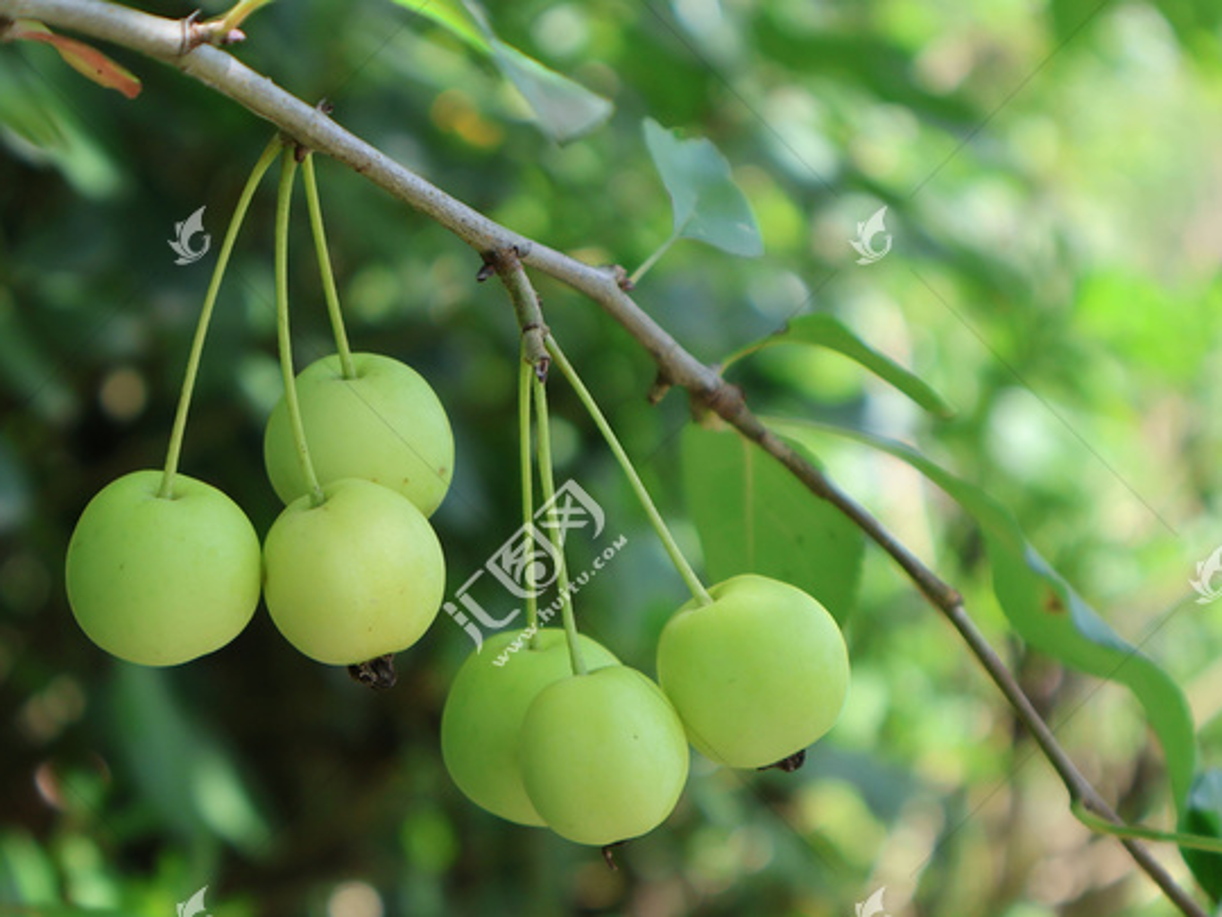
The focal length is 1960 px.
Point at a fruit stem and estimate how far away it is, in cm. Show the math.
Pixel: (204, 320)
Opposite edges: (159, 492), (268, 143)
Span in the image = sqrt((268 - 159)^2 + (492 - 143)^2) = 366 px
Real span: about 2.8 cm
Depth = focal length * real span / span in the image = 1960 * 2.8 / 366 = 15.0 cm
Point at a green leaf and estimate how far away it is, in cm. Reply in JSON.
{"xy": [1073, 637], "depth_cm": 17.5}
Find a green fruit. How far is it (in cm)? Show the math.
Pixel: (503, 714)
Opposite edges: (471, 800), (537, 630)
Span in the image = sqrt((537 - 471)^2 + (800 - 630)^2) = 182 px
Real span: about 1.5 cm
Depth = focal length * real span / span in the image = 1960 * 1.5 / 182 = 16.2 cm
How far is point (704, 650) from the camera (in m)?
0.156
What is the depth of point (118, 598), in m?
0.149
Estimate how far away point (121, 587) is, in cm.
14.9
